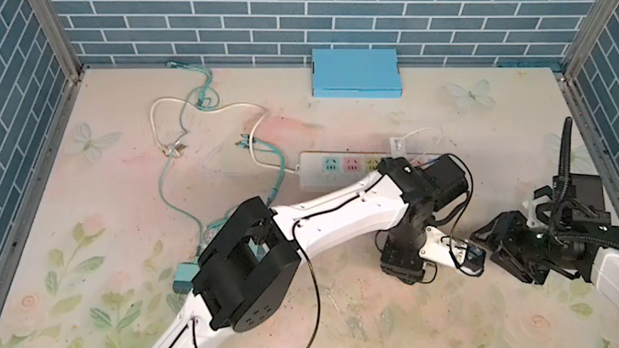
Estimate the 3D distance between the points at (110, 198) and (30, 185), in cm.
19.9
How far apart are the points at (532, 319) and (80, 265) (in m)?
0.78
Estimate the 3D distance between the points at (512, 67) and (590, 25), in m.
0.19
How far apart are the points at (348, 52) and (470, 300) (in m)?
0.60
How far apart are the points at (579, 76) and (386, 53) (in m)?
0.47
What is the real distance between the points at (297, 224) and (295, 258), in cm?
4.6
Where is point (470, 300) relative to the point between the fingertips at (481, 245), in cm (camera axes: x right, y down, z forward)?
-1.3, 9.7, 1.4
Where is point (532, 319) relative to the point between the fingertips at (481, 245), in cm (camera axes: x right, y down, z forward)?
8.3, 12.2, -0.4
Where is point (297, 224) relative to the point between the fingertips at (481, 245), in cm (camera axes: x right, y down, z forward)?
-30.6, -9.9, -30.0
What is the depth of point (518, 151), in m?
1.10
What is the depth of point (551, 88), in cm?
122.7
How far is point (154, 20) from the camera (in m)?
1.18
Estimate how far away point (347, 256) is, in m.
0.94
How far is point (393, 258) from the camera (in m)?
0.81
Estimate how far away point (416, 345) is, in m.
0.85
